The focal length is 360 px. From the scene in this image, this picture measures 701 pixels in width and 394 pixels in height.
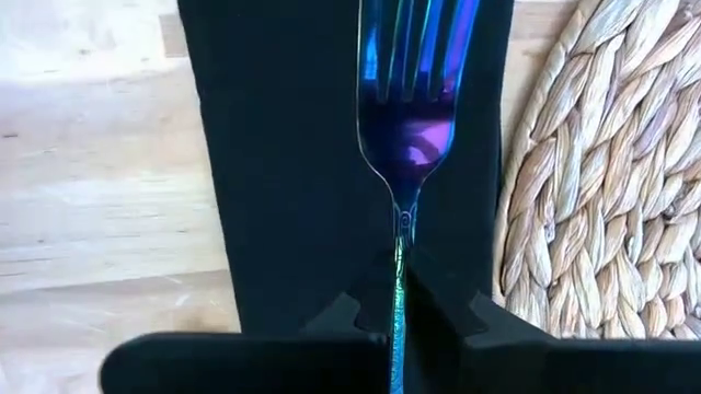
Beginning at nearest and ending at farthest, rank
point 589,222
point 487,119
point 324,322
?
point 324,322, point 487,119, point 589,222

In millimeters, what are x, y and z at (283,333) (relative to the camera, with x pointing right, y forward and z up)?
(-31, 156, -59)

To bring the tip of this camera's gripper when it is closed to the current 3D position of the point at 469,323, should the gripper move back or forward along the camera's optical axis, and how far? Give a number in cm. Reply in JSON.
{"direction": "back", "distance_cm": 4.9}

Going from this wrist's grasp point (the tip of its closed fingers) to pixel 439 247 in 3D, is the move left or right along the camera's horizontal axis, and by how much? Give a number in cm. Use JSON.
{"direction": "right", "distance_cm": 2.8}

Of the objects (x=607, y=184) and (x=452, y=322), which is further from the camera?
(x=607, y=184)

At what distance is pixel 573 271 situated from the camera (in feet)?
0.575

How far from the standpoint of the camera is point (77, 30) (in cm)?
12.4

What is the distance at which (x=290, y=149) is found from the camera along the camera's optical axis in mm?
134

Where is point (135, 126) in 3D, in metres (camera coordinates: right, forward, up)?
(-0.083, 0.134, 0.028)

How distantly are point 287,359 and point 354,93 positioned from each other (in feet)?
0.380

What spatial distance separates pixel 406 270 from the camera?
8.5 centimetres

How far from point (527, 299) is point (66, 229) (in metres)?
0.208

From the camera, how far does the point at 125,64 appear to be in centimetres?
12.8

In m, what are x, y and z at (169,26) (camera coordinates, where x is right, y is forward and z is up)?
(-0.066, 0.126, 0.062)

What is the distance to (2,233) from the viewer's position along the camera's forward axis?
0.138m

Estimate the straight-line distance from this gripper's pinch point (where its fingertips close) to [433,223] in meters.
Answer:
0.050

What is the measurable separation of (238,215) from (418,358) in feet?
0.314

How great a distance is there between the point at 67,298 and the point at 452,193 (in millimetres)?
169

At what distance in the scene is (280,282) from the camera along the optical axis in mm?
149

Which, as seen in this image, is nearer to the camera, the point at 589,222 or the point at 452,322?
the point at 452,322

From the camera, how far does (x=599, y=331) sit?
0.186m

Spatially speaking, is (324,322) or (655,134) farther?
(655,134)

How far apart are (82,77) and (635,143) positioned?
22.6 centimetres

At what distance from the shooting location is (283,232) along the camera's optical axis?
14.3cm

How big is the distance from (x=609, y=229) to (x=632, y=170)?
0.030 meters

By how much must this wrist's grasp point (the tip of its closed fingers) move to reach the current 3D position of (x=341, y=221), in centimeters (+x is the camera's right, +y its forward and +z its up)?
(-1.5, 3.6, 1.0)

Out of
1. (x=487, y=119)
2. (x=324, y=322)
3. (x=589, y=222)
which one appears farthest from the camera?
(x=589, y=222)
